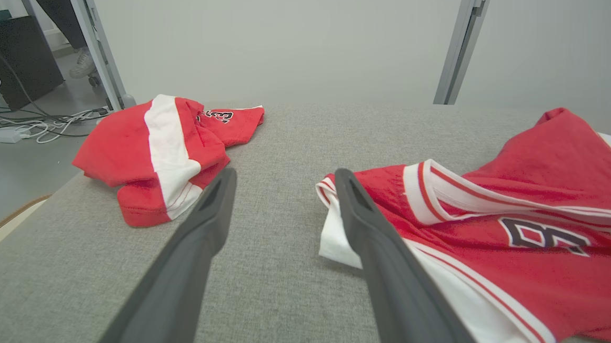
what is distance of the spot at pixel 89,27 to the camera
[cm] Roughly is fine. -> about 74 centimeters
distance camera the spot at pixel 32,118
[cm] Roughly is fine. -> about 122 centimeters
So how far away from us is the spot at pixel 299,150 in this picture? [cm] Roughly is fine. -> about 31 centimeters
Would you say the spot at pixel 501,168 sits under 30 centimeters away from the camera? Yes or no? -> yes
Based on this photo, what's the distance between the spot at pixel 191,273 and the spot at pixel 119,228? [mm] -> about 210 millimeters
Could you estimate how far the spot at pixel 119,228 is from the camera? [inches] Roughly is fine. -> about 9 inches
